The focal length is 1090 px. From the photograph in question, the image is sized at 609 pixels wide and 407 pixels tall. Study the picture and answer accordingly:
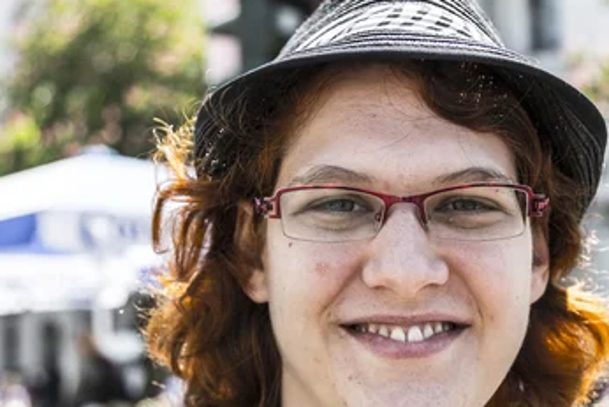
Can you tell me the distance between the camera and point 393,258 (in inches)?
61.3

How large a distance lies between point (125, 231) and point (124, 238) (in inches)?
3.1

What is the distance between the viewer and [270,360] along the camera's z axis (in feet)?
6.35

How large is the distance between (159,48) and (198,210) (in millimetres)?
22639

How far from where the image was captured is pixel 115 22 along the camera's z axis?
23.7m

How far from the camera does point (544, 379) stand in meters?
2.05

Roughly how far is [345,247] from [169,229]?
526mm

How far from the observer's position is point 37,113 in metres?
24.1

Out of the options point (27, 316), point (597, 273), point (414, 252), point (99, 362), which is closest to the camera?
point (414, 252)

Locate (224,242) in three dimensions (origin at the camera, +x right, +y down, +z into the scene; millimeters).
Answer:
(-139, 68, 1903)

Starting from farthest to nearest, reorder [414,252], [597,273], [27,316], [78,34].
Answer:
[27,316] > [78,34] > [597,273] > [414,252]

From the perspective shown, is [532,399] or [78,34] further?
[78,34]

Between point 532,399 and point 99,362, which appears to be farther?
point 99,362

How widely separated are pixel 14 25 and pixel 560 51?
18.7 m

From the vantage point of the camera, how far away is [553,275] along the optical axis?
6.55 ft

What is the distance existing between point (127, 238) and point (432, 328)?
4923mm

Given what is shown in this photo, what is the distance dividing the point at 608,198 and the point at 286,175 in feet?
63.8

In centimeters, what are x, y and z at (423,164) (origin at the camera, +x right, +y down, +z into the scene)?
(18, -6, 160)

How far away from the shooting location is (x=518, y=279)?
5.44ft

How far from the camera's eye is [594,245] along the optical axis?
2.12 metres

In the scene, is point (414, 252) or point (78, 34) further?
point (78, 34)

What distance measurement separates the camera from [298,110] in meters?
1.70

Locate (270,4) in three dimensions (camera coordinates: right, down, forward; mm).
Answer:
(-149, -874, 4813)
